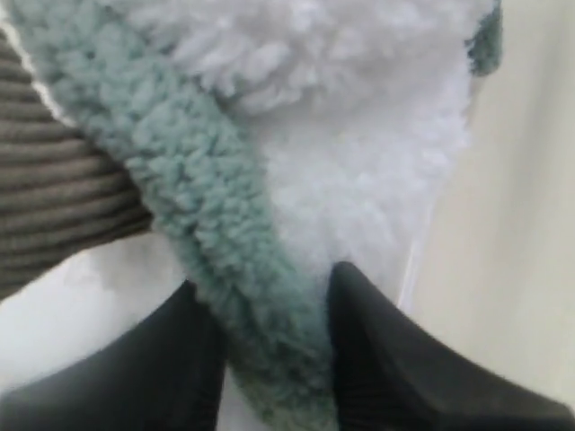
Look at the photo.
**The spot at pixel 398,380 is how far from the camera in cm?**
6.3

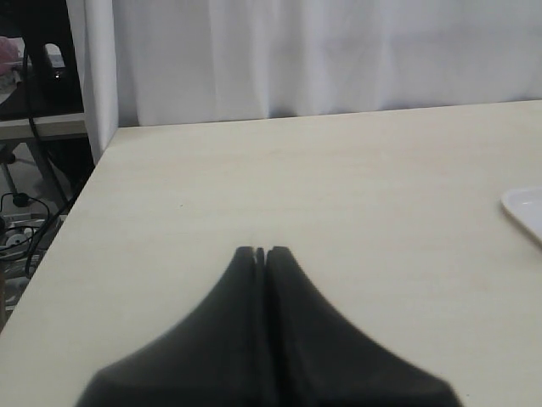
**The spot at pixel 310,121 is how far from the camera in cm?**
66.6

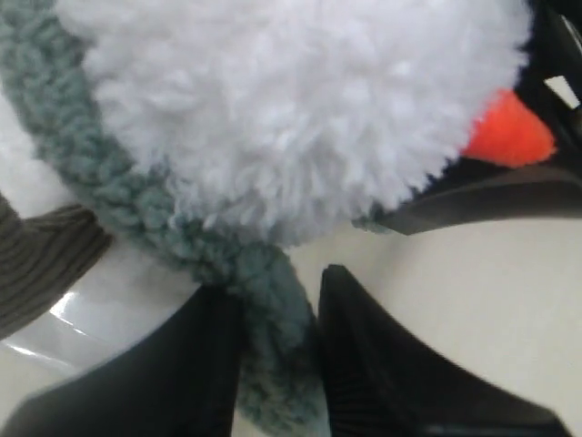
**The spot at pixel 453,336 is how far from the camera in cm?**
26.7

